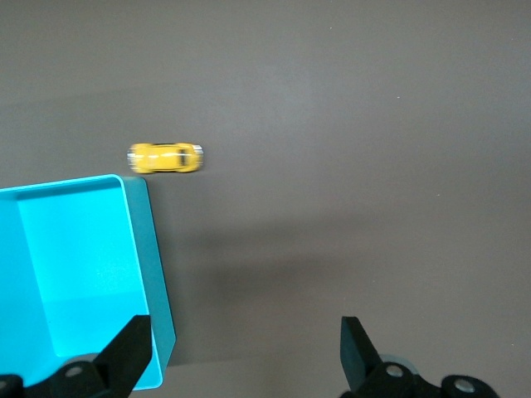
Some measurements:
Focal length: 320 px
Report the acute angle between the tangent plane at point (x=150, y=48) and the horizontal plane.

0 degrees

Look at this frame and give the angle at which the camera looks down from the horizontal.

82 degrees

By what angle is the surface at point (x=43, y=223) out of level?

1 degree

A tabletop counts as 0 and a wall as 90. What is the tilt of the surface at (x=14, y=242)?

86 degrees

